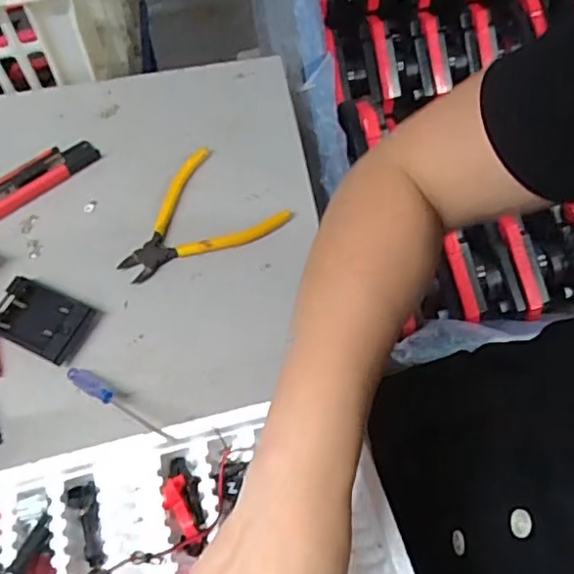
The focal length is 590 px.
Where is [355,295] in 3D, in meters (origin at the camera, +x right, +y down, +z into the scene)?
(0.039, 0.005, 0.343)

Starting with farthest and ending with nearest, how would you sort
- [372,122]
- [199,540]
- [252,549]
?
[372,122] > [199,540] > [252,549]

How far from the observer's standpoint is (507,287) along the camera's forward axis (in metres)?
0.757

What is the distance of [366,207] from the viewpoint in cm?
36.9

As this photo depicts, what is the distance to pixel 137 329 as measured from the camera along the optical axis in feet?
1.577

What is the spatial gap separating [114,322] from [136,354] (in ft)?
0.119

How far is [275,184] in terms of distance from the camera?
1.819ft

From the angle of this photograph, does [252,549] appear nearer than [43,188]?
Yes

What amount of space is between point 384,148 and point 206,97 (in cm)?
30.2

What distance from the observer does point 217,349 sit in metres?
0.477

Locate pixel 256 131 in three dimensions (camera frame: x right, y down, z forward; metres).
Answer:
(-0.032, -0.159, 0.602)

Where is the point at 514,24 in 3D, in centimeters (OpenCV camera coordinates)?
(34.5, -39.9, 92.7)

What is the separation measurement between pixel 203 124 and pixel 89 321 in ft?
0.775

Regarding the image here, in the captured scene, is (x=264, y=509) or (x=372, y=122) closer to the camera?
(x=264, y=509)

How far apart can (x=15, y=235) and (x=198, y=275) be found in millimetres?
183

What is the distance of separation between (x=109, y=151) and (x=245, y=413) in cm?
31.8

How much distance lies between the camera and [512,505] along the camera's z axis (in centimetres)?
41.2

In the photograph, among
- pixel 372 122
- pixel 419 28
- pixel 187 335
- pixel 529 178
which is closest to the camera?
pixel 529 178

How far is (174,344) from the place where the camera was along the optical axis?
0.474 metres

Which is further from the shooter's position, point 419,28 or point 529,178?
point 419,28

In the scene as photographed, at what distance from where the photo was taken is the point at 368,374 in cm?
32.6

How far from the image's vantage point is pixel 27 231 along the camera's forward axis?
53.5cm

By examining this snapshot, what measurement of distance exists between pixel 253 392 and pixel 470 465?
0.163m
